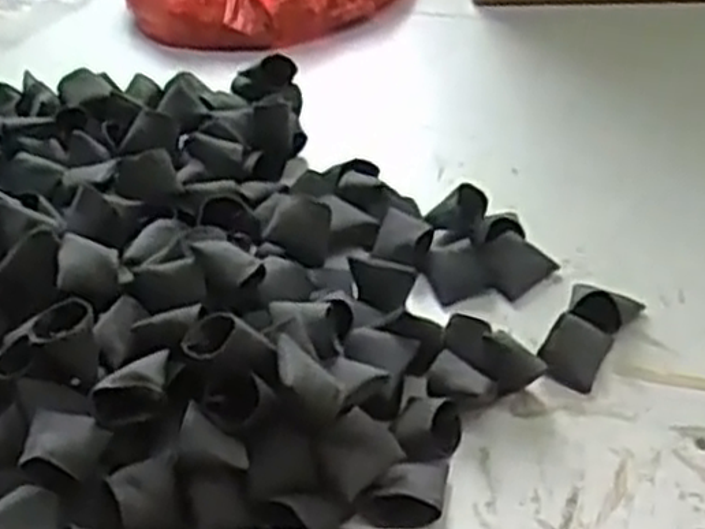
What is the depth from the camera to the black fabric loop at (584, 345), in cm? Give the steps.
Edges: (613, 292), (560, 384)
Real size across the view ~ 6.2 cm
Size in the image = sqrt((613 - 560)**2 + (384 - 292)**2) = 106 px
Focal length ~ 980 px
Distance = focal length * real size / size in the image = 980 * 6.2 / 106 = 57.3 cm
